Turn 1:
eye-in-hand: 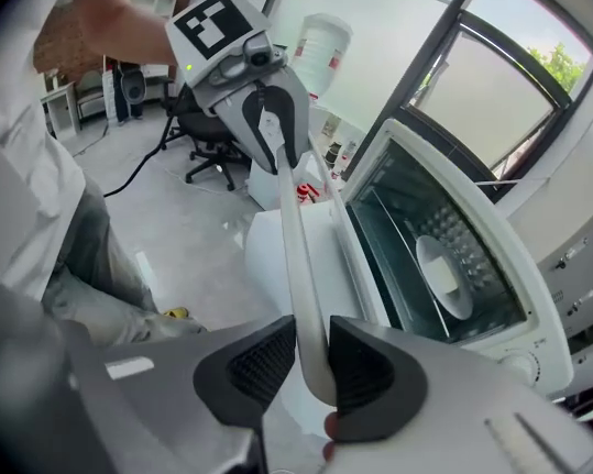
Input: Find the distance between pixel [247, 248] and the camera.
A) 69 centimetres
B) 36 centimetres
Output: B
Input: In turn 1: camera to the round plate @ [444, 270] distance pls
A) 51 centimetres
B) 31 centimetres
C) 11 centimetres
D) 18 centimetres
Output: D
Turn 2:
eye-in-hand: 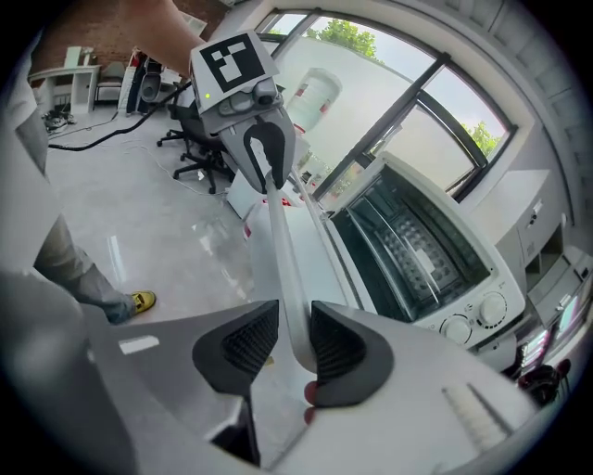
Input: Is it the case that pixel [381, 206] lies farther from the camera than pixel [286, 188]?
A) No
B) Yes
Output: A
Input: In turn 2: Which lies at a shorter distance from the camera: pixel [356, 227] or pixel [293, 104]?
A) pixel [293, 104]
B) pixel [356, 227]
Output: B
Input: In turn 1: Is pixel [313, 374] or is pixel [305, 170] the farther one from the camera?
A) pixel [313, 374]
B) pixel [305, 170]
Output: B
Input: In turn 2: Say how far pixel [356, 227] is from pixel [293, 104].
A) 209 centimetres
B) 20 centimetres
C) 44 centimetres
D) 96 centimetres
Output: D
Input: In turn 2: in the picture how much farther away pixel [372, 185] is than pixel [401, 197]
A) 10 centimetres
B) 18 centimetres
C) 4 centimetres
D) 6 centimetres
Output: D
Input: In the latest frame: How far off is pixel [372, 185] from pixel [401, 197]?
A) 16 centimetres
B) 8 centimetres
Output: B
